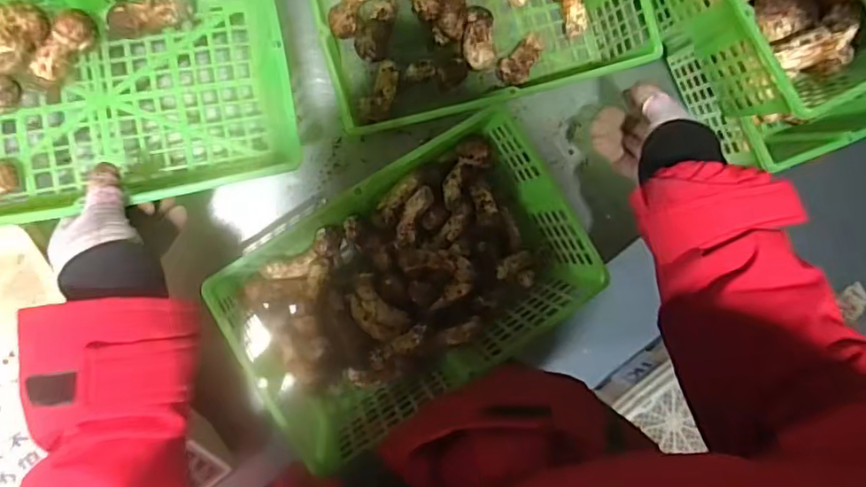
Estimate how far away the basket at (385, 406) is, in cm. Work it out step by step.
Edges: (249, 381), (561, 190)
True size: about 37.1 cm
Size in pixels = sqrt((561 - 249)^2 + (381 - 190)^2) = 366 px
Focal length: about 570 px
Distance from the camera = focal length * true size / size in pixels = 570 * 37.1 / 366 = 57.8 cm
